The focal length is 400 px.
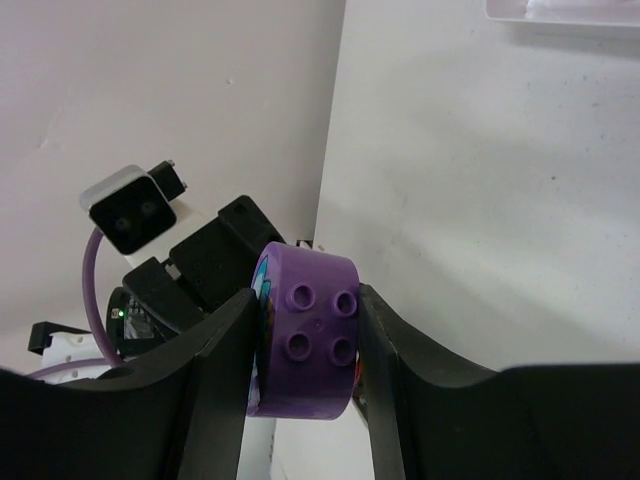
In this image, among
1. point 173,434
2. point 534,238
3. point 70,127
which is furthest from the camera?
point 70,127

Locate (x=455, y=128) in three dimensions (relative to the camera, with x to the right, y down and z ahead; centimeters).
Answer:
(12.1, -10.4, 35.8)

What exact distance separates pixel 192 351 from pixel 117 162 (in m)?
0.648

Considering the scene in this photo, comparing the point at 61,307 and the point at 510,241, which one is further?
the point at 61,307

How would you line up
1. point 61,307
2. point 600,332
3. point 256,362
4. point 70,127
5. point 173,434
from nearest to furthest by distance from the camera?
point 173,434
point 256,362
point 600,332
point 70,127
point 61,307

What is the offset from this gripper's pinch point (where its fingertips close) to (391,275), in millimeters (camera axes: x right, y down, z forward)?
(86, 19, 312)

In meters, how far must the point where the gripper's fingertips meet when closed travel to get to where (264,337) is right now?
0.026

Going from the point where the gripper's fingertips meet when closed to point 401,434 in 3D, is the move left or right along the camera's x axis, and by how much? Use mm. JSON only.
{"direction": "right", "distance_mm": 17}

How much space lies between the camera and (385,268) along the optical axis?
47.4 centimetres

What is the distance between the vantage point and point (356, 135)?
56.4cm

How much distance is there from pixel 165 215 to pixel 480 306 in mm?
250

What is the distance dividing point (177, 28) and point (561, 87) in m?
0.567

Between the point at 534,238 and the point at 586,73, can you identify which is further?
the point at 534,238

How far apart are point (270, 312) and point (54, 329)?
434 mm

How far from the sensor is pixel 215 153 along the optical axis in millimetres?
690

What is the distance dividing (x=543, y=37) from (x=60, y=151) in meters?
0.649

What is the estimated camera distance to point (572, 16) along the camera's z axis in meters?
0.248

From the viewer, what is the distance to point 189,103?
64.8 cm

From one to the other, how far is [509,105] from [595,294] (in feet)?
0.499

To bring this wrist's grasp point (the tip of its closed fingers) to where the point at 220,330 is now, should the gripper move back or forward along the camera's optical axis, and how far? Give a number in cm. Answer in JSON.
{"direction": "back", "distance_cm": 5.1}

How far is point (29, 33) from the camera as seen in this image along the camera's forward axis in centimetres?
54.7

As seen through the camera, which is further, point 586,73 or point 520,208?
point 520,208

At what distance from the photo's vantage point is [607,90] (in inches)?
9.00

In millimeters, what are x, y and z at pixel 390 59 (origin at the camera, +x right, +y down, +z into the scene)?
(83, -222, 475)

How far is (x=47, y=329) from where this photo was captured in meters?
0.441

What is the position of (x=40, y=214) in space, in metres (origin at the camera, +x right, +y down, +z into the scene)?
(-0.447, -0.045, 0.621)

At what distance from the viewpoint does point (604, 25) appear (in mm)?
214
